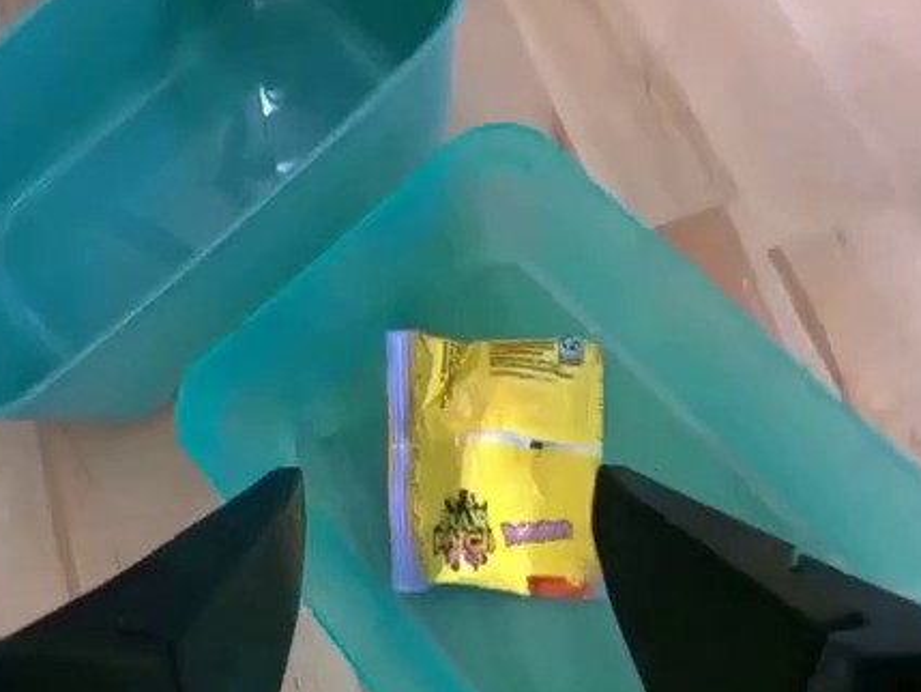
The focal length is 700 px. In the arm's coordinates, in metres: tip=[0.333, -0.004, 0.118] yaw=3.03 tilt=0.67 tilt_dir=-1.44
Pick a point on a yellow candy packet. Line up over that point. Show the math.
Yellow candy packet: pixel (492, 463)
Spot straight below the gripper: (492, 536)
Error right in the picture ≈ 0.001 m
Error up in the picture ≈ 0.021 m
Picture right, in the arm's axes = (cos(yaw), sin(yaw)) = (cos(3.03), sin(3.03)) = (-0.994, 0.111)
Picture up, in the arm's axes = (-sin(yaw), cos(yaw)) = (-0.111, -0.994)
Move = error right · picture right + error up · picture up = 0.001 · (-0.994, 0.111) + 0.021 · (-0.111, -0.994) = (-0.003, -0.021) m
Target = tip + move = (0.333, -0.004) + (-0.003, -0.021) = (0.330, -0.025) m
Distance to move = √((-0.003)² + (-0.021)²) = 0.021 m
Lined up to begin with (within 0.02 m)? 0.021 ≥ 0.02, so no
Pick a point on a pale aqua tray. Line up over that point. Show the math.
Pale aqua tray: pixel (724, 422)
Spot straight below the gripper: (492, 536)
Error right in the picture ≈ 0.070 m
Error up in the picture ≈ 0.033 m
Picture right, in the arm's axes = (cos(yaw), sin(yaw)) = (cos(3.03), sin(3.03)) = (-0.994, 0.111)
Picture up, in the arm's axes = (-sin(yaw), cos(yaw)) = (-0.111, -0.994)
Move = error right · picture right + error up · picture up = 0.070 · (-0.994, 0.111) + 0.033 · (-0.111, -0.994) = (-0.073, -0.025) m
Target = tip + move = (0.333, -0.004) + (-0.073, -0.025) = (0.260, -0.029) m
Distance to move = √((-0.073)² + (-0.025)²) = 0.077 m
Lined up to begin with (within 0.02 m)? 0.077 ≥ 0.02, so no
